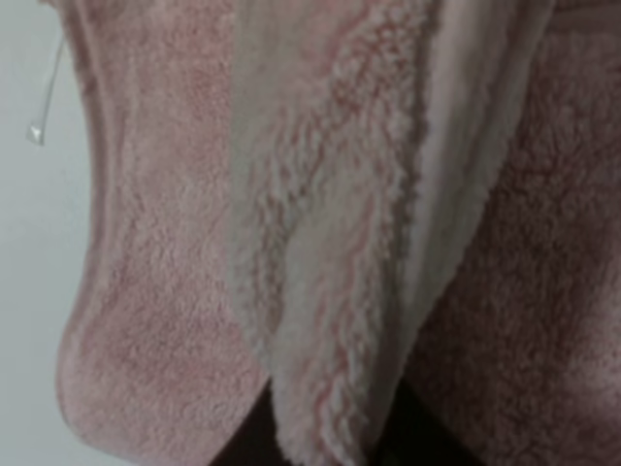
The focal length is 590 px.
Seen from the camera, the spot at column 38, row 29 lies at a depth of 0.21 m.
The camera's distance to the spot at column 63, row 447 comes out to 0.23 m.
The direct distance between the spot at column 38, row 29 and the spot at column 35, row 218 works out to 0.07 m.
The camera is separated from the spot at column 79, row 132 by 0.21 m.
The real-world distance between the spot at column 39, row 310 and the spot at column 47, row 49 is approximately 0.10 m.
